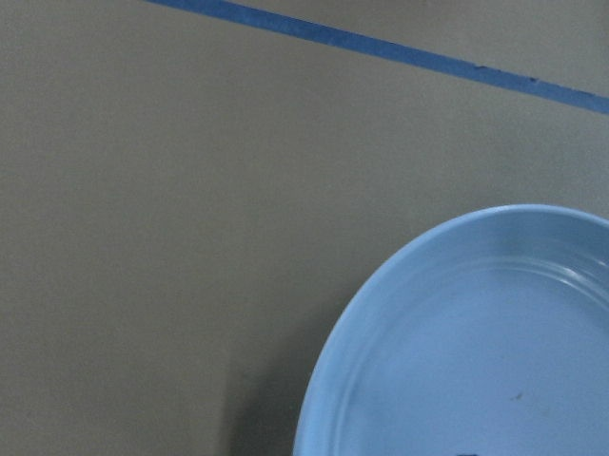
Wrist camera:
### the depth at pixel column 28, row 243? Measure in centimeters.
roughly 15.9 centimeters

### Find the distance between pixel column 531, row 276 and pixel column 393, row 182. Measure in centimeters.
roughly 7.1 centimeters

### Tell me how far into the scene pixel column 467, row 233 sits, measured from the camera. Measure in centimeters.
roughly 17.3 centimeters

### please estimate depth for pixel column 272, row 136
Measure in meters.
roughly 0.188 meters

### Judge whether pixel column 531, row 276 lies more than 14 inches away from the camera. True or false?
false

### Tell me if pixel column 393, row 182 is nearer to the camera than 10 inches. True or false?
true

